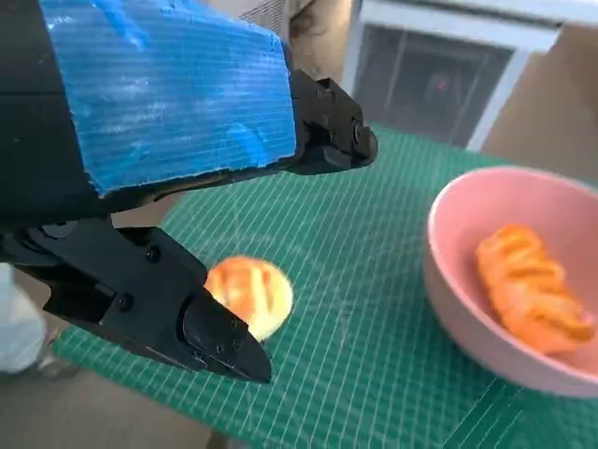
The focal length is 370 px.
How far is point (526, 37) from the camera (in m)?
0.964
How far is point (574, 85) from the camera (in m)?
2.159
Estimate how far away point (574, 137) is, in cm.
180.2
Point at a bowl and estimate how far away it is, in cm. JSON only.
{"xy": [487, 200], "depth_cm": 34.2}
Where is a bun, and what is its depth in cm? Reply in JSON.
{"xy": [248, 285], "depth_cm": 28.0}
